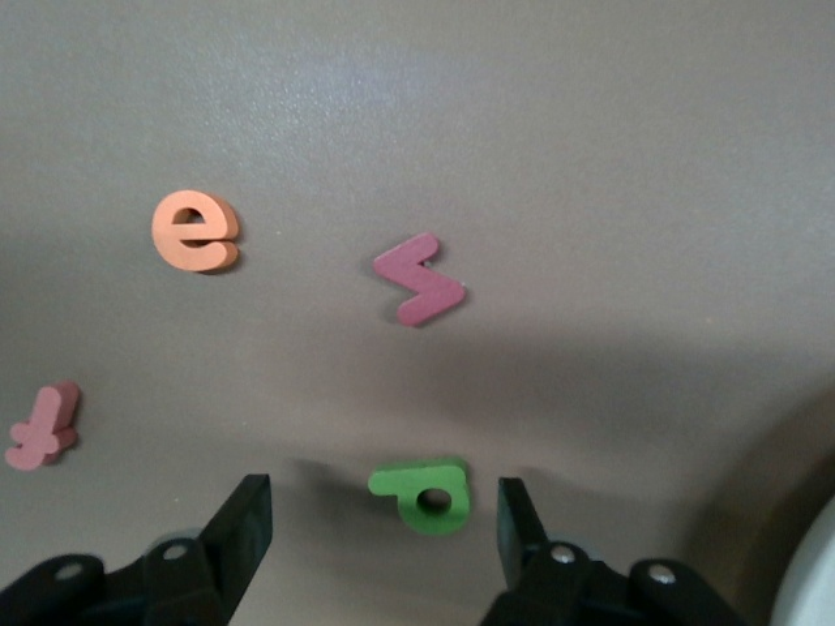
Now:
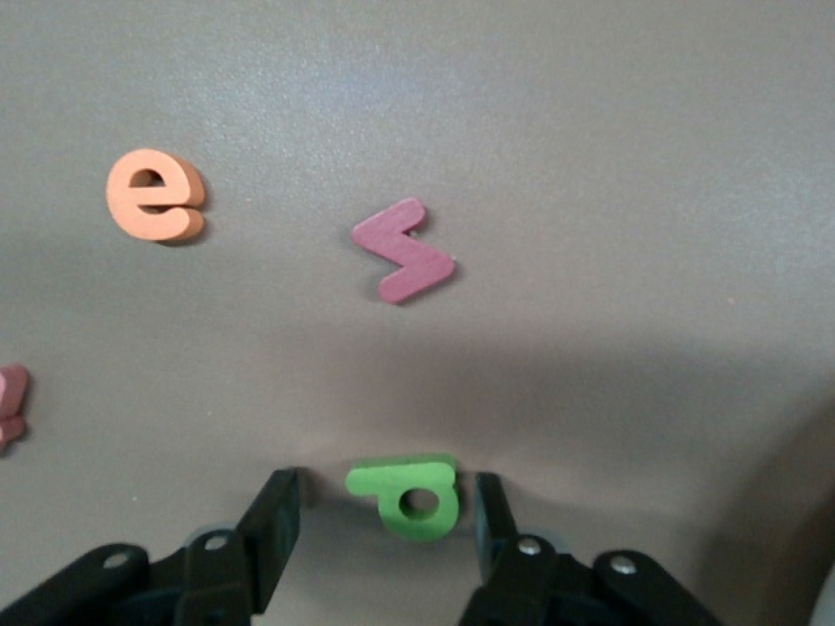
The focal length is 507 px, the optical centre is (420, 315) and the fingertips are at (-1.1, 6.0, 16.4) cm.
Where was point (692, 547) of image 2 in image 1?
[684, 520]
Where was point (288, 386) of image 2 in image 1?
[315, 398]
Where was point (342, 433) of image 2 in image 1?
[364, 440]
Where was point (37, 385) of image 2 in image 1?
[87, 400]
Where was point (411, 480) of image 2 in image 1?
[427, 482]
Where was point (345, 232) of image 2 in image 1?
[365, 262]
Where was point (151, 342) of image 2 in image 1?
[191, 360]
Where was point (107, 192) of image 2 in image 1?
[153, 228]
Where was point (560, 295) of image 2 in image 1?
[559, 315]
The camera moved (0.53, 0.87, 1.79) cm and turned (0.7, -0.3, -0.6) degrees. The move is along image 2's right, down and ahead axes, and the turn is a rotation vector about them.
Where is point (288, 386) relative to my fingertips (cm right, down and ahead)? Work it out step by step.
In image 1: (315, 398)
Lens distortion: small
Corrected for the turn = (315, 398) rotated by (-0.7, 0.3, 0.6) degrees = (317, 403)
Parallax in x = 317 − 288 = 29 px
Pixels from centre = 317 − 420 = -103 px
Depth = (focal length × move right − pixels from centre × move ahead) ÷ parallax = (507 × 0.53 − (-103) × 1.79) ÷ 29 = (268.71 − (-184.37)) ÷ 29 = 453.08 ÷ 29 = 15.6 cm
Right of the camera = (x − centre x) × depth ÷ focal length = (288 − 420) × 15.6 ÷ 507 = -4.1 cm
Down from the camera = (y − centre y) × depth ÷ focal length = (386 − 315) × 15.6 ÷ 507 = 2.2 cm
Offset = (right, down, depth) − fingertips = (-4.1, 2.2, 15.6) − (-1.1, 6.0, 16.4) = (-3.0, -3.8, -0.8) cm
Between the fingers? no
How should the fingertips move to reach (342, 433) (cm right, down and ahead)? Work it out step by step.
In image 1: (364, 440)
Lens distortion: small
Corrected for the turn = (364, 440) rotated by (-0.7, 0.3, 0.6) degrees = (365, 446)
Parallax in x = 365 − 342 = 23 px
Pixels from centre = 365 − 420 = -55 px
Depth = (focal length × move right − pixels from centre × move ahead) ÷ parallax = (507 × 0.53 − (-55) × 1.79) ÷ 23 = (268.71 − (-98.45)) ÷ 23 = 367.16 ÷ 23 = 16.0 cm
Right of the camera = (x − centre x) × depth ÷ focal length = (342 − 420) × 16.0 ÷ 507 = -2.5 cm
Down from the camera = (y − centre y) × depth ÷ focal length = (433 − 315) × 16.0 ÷ 507 = 3.7 cm
Offset = (right, down, depth) − fingertips = (-2.5, 3.7, 16.0) − (-1.1, 6.0, 16.4) = (-1.4, -2.3, -0.4) cm
Between the fingers? no
